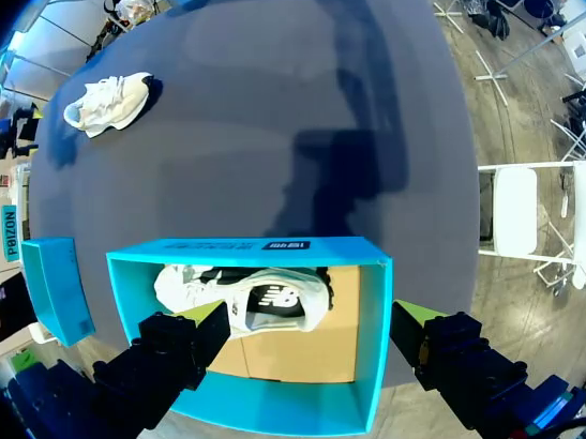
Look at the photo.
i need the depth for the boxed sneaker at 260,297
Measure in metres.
0.316 m
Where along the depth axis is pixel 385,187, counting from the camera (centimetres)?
33.2 cm
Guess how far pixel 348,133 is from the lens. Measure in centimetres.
33.3 cm
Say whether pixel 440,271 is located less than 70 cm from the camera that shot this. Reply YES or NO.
YES
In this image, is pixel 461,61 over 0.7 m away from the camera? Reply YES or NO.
YES
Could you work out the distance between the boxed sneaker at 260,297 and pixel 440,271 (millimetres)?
307 mm
